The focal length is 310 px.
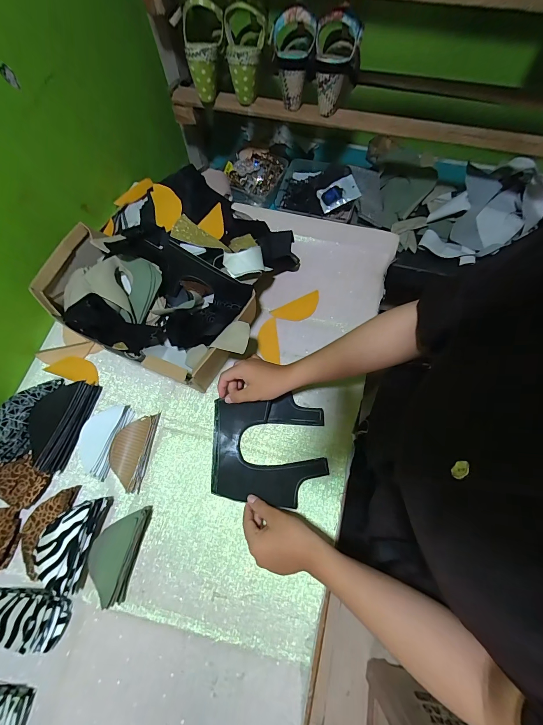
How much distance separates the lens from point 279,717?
396 millimetres

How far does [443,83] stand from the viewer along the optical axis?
655 millimetres

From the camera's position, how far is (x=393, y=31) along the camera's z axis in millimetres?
634

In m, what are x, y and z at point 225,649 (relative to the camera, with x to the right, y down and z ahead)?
(-0.063, 0.395, 0.424)

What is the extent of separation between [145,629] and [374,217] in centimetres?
96.1

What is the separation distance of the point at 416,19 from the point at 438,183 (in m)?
0.325

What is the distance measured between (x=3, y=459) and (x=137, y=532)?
24.7 centimetres

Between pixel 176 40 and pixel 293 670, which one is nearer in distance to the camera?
pixel 293 670

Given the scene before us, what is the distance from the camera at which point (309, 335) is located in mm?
592

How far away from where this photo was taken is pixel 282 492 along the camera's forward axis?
1.576ft

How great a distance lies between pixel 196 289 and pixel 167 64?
54.9 cm

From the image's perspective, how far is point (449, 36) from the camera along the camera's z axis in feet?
2.021

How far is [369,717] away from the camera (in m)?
0.935

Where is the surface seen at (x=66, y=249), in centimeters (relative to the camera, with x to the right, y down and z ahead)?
(-35.0, -19.2, 52.5)

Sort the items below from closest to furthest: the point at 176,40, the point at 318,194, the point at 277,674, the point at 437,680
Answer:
the point at 437,680
the point at 277,674
the point at 176,40
the point at 318,194

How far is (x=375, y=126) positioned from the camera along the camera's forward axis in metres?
0.617

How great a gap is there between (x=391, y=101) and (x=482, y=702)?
39.29 inches

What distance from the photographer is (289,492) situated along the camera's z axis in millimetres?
482

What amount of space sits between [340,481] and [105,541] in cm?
35.3

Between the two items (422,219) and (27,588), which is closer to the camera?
(27,588)

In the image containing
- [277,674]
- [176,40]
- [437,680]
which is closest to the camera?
[437,680]

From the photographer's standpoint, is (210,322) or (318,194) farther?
(318,194)

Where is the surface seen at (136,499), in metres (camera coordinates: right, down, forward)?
(-0.214, 0.217, 0.489)
